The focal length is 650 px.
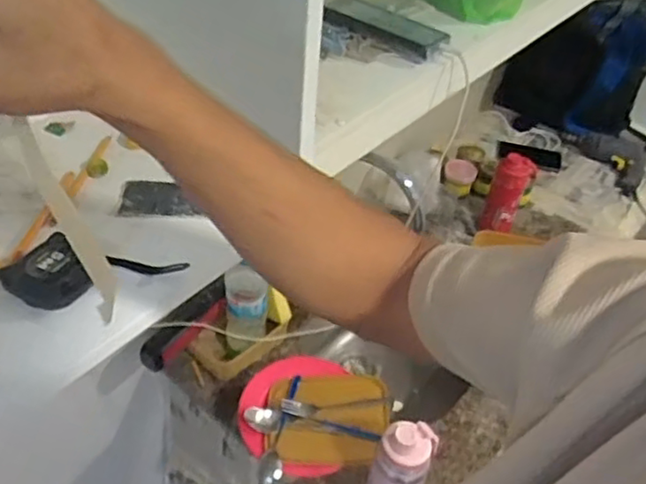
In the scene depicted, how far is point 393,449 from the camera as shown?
0.90 meters

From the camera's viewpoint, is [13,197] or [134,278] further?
[13,197]

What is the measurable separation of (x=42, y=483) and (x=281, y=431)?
445 millimetres

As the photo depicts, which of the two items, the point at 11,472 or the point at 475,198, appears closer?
the point at 11,472

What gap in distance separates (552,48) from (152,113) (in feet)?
5.58

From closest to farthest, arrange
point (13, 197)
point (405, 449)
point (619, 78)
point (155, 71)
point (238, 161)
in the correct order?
point (155, 71)
point (238, 161)
point (13, 197)
point (405, 449)
point (619, 78)

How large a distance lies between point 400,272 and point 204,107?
172 millimetres

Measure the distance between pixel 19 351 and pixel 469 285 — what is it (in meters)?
0.38

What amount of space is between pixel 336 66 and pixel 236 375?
0.67 m

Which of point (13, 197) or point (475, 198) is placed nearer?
point (13, 197)

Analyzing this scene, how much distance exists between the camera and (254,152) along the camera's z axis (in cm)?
36.3

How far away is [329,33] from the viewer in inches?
33.80

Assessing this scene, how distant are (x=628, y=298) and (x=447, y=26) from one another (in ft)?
2.28

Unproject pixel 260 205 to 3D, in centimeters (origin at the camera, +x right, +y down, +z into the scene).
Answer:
(-3.6, -2.1, 37.2)

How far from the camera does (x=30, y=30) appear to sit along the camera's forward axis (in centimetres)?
24.5

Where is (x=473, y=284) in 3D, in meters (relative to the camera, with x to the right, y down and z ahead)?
(0.089, 0.025, 0.392)

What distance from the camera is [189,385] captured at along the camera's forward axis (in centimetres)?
128.6

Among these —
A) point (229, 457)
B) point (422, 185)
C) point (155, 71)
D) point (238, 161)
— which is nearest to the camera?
point (155, 71)

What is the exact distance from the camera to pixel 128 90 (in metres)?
0.30

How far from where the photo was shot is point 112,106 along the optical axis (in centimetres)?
29.9

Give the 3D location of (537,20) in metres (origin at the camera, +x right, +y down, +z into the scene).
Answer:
(0.352, -0.364, 1.075)

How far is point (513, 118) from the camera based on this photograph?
1.95 m

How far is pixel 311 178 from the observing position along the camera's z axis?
405 mm
